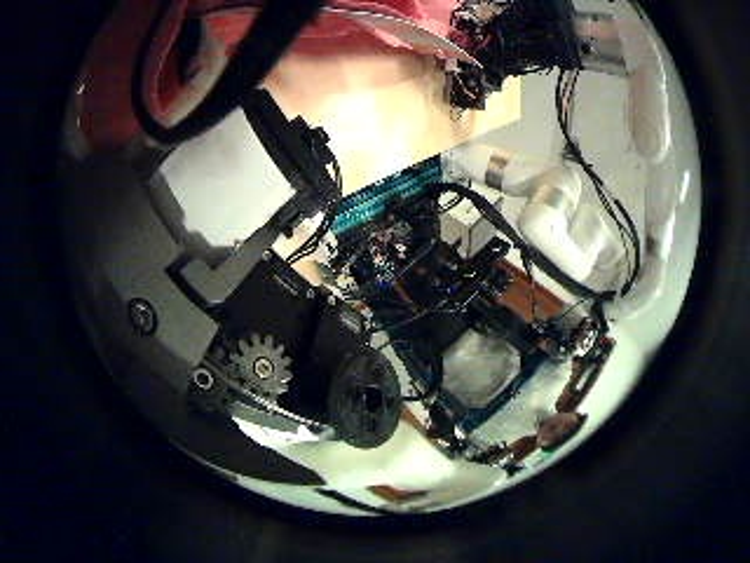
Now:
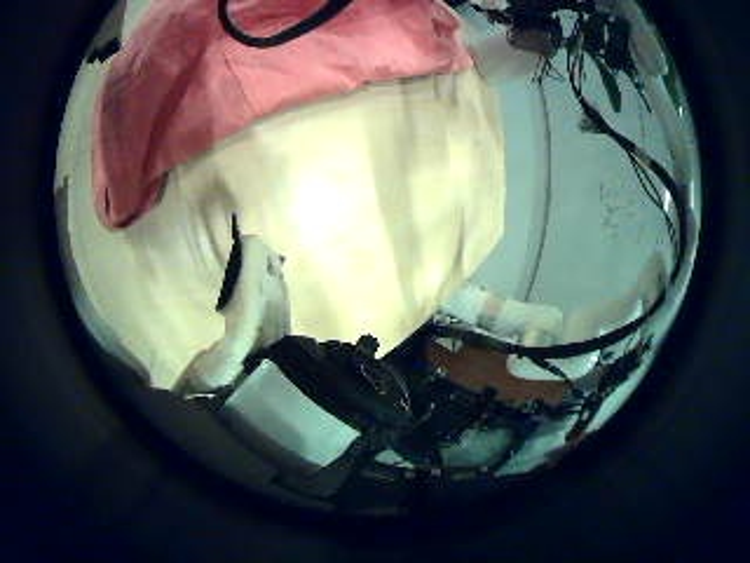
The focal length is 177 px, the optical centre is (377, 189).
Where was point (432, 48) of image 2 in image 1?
out of view
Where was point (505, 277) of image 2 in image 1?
hidden
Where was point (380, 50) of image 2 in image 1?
out of view
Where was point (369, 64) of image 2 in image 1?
out of view
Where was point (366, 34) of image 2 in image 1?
out of view
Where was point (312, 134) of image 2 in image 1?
out of view
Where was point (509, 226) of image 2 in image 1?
[531, 133]
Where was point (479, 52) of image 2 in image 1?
out of view
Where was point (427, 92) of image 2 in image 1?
out of view
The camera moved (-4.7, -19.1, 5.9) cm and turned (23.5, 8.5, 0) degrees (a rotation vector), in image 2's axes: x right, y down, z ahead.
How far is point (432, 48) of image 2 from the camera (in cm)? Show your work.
Match in image 1: out of view, so can't triangulate
Depth by eye ≈ 22.6 cm
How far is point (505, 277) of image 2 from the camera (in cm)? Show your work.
Match in image 1: hidden, so can't triangulate
Depth by eye ≈ 100.9 cm
